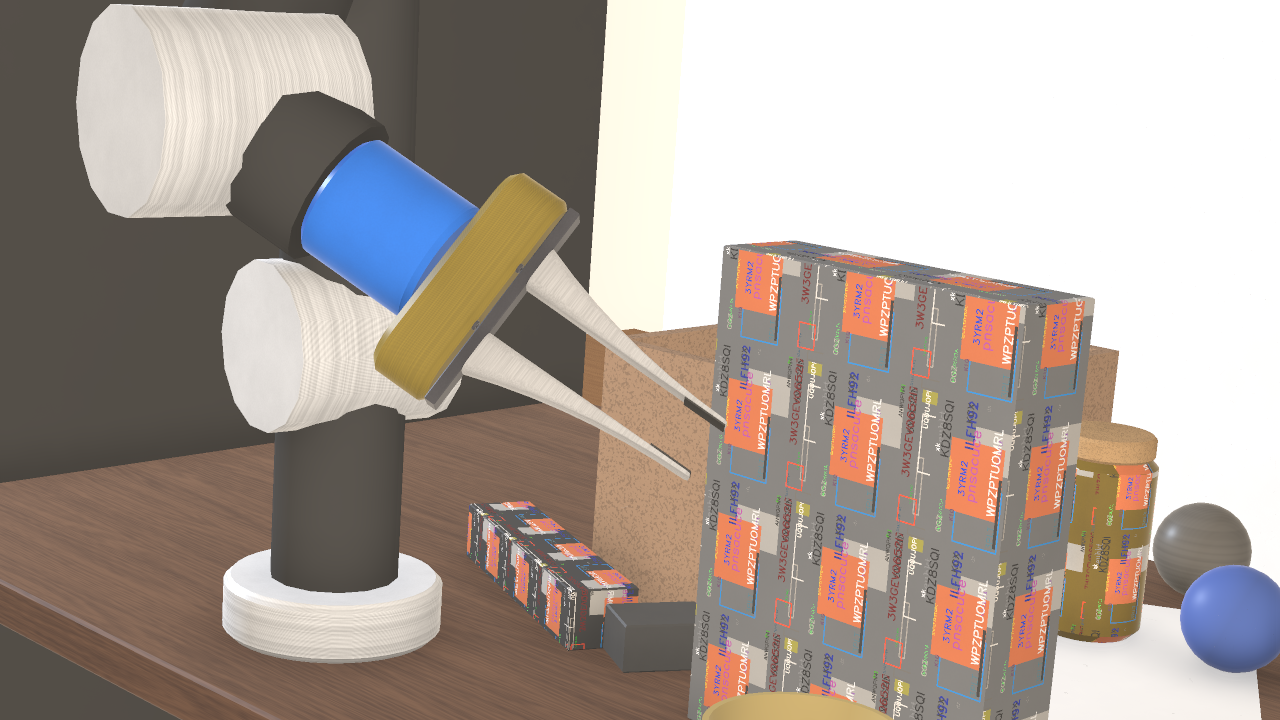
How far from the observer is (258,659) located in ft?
3.871

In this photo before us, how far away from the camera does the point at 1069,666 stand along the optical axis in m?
1.265

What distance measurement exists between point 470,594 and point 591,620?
0.405 ft

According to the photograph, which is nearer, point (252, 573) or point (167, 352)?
point (252, 573)

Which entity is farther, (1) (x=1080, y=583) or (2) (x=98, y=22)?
(1) (x=1080, y=583)

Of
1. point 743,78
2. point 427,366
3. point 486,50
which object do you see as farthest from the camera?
point 743,78

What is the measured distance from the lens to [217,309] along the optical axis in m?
1.620

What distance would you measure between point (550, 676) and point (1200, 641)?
1.323 feet

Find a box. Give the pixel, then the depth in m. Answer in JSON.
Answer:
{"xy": [887, 484], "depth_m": 1.015}

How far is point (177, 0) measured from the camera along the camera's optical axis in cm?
154.2

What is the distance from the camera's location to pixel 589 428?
1.813 metres

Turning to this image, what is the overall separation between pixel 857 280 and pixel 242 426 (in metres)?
0.778

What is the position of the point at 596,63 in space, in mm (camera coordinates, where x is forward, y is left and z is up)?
(1872, 40, 272)

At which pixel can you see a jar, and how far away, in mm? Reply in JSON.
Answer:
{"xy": [1109, 533], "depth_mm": 1294}

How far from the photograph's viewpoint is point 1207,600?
4.111 feet

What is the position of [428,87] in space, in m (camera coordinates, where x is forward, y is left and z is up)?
(1.734, 0.180, 0.231)

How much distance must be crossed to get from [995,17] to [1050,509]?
0.828 meters

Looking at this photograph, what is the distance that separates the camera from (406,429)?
176.2 cm

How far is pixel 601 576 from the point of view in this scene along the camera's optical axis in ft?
4.120
